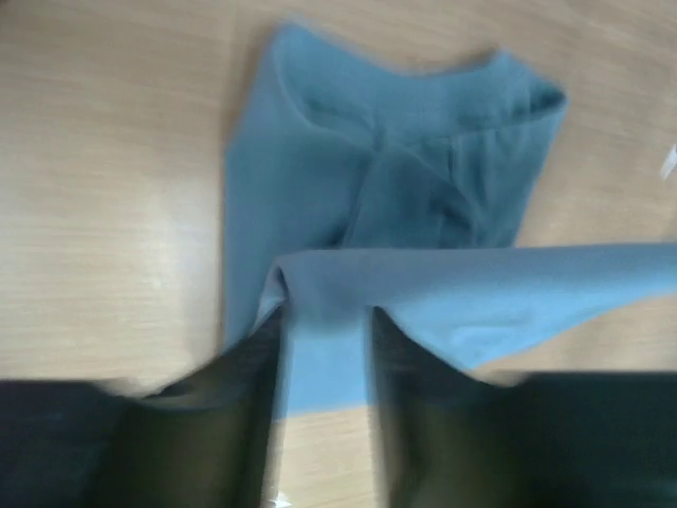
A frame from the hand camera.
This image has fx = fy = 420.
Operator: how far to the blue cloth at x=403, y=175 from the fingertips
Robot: 16.4 cm
